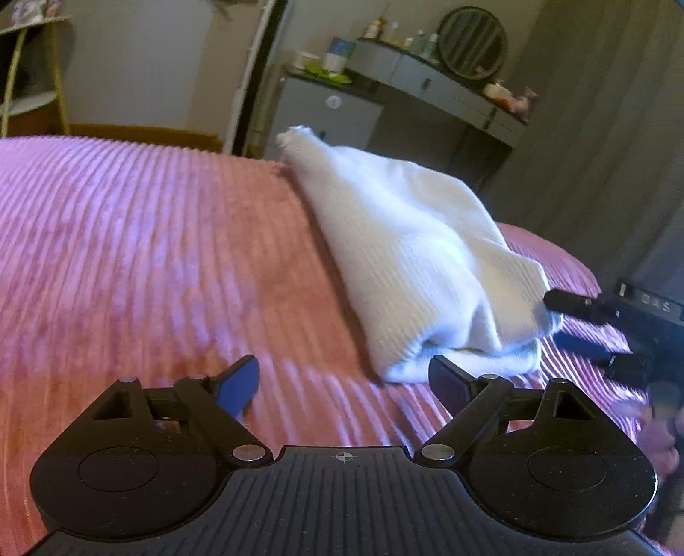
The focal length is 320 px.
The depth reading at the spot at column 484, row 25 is 1131 millimeters.
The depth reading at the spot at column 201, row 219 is 228 millimeters.
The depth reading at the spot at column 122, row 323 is 141 millimeters.
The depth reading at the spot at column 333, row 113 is 1088 millimeters.
